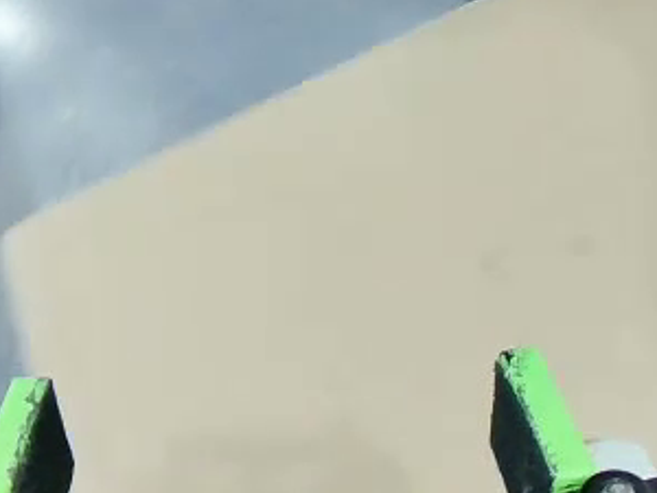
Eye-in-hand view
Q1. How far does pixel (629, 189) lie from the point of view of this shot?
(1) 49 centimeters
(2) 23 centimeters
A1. (1)

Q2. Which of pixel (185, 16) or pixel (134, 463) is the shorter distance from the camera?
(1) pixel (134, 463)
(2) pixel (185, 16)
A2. (1)

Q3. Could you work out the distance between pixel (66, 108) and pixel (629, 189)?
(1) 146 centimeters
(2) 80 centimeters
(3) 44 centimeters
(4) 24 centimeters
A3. (1)

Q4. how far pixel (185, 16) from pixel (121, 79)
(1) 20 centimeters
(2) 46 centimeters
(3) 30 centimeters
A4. (1)

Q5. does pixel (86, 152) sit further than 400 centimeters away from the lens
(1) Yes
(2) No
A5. (2)

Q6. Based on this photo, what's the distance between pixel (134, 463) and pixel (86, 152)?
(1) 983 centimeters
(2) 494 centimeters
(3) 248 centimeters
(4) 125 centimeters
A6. (4)

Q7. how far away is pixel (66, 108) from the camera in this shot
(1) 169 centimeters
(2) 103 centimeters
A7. (1)

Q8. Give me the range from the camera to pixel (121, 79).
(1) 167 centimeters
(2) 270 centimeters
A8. (1)

